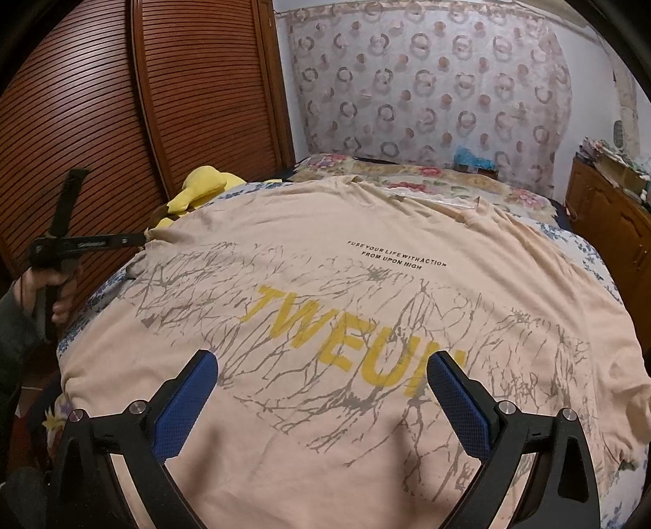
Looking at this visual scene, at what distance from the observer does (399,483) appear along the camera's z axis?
4.32 inches

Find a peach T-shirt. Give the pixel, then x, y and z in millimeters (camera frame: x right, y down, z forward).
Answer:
(366, 329), at (35, 57, 220)

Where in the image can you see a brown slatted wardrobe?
(116, 121)

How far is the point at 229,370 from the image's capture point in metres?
0.197

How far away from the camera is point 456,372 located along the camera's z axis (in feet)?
0.287

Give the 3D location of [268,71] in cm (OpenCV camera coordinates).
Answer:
(-31.6, -109.4, 114.3)

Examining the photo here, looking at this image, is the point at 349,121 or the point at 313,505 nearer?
the point at 313,505

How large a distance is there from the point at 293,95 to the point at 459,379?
7.890ft

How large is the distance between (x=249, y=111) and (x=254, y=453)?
1.364 meters

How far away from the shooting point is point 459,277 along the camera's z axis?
25.9 centimetres

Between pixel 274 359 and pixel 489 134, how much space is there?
2.003m

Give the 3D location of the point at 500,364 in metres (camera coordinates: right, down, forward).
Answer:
(0.143, 0.078, 0.165)

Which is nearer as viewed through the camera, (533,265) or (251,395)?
(251,395)

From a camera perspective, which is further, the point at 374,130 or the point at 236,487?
the point at 374,130

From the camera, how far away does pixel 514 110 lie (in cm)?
120.7

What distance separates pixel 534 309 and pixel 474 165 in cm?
179.0

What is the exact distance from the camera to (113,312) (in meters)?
0.254

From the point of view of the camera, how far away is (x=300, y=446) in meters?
0.139

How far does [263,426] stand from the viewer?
0.155 meters
